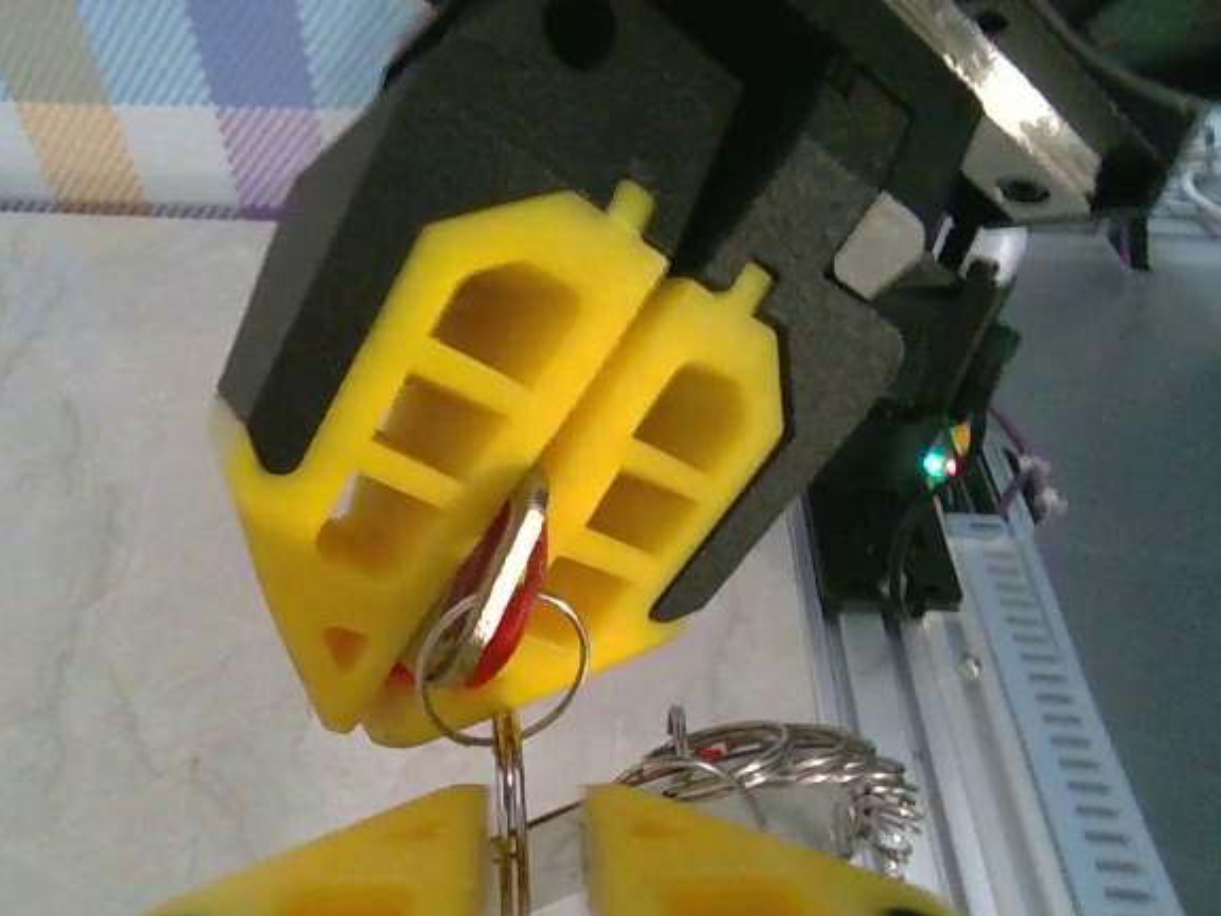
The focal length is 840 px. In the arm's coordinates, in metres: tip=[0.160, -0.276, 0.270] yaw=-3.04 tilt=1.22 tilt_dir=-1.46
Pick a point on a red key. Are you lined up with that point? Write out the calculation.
Red key: at (500, 596)
Where the gripper would land if lowered vertically: below the picture
Offset right in the picture: about -0.003 m
Offset up in the picture: about 0.011 m
Picture right, in the arm's axes = (cos(yaw), sin(yaw)) = (cos(-3.04), sin(-3.04)) = (-0.995, -0.101)
Picture up, in the arm's axes = (-sin(yaw), cos(yaw)) = (0.101, -0.995)
Move = offset right * picture right + offset up * picture up = -0.003 * (-0.995, -0.101) + 0.011 * (0.101, -0.995) = (0.004, -0.011) m
Target = tip + move = (0.160, -0.276) + (0.004, -0.011) = (0.164, -0.287) m
Distance to move = sqrt(0.004^2 + (-0.011)^2) = 0.012 m
Lined up (within 0.02 m)? 0.012 < 0.02, so yes
